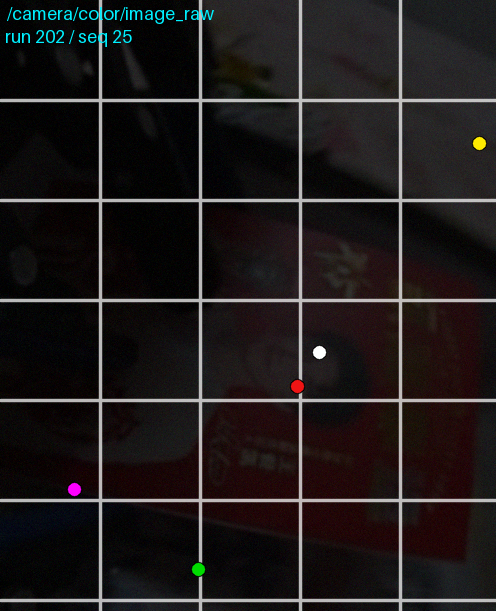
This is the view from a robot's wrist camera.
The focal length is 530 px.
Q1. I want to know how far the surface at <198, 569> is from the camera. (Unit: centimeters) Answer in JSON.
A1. {"value_cm": 13.6}

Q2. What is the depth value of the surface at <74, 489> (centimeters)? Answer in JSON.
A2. {"value_cm": 10.9}

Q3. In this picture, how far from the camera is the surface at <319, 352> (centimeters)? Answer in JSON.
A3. {"value_cm": 13.3}

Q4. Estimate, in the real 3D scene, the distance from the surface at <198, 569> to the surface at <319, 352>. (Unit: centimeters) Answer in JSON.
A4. {"value_cm": 7.1}

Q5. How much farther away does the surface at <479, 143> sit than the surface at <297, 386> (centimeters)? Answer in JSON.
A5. {"value_cm": 45.4}

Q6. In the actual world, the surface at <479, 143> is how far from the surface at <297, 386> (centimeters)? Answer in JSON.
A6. {"value_cm": 57.3}

